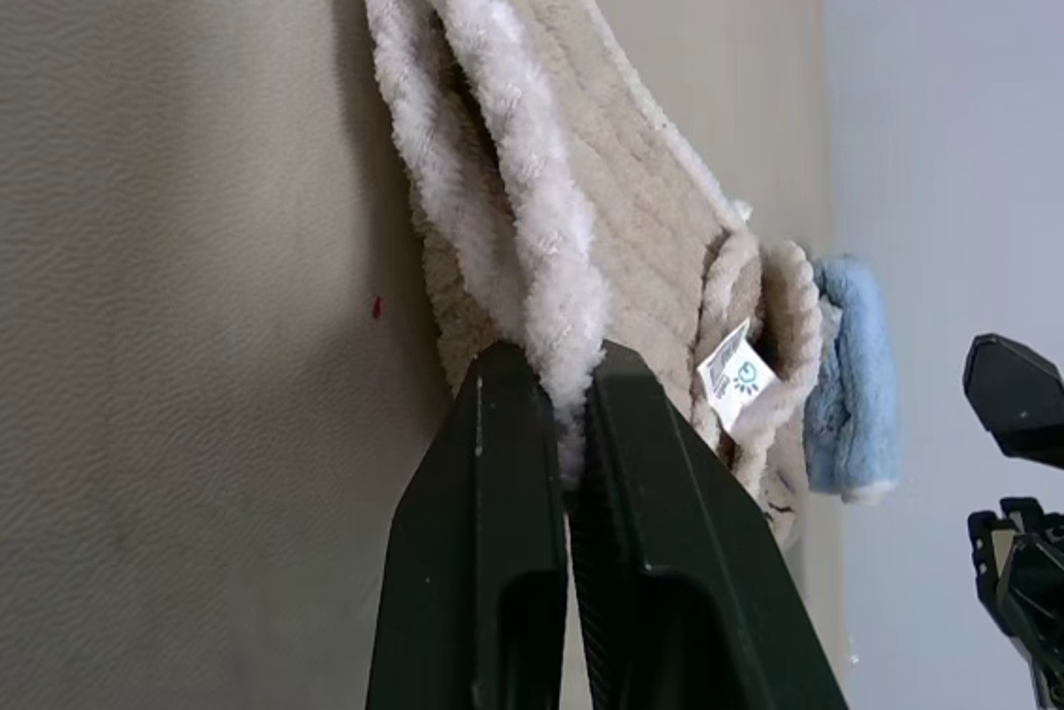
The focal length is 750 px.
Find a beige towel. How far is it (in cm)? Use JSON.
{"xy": [577, 226], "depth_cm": 8.6}
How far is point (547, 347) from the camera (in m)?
0.080
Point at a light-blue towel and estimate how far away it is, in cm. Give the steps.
Position in the image: (854, 443)
Edges: (853, 258), (853, 501)
Size in pixels = 501 - 258 = 243 px
True size ≈ 15.7 cm
Depth = focal length · true size / size in pixels = 750 · 15.7 / 243 = 48.5 cm
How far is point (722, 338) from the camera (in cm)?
20.6
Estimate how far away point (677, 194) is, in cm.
19.5
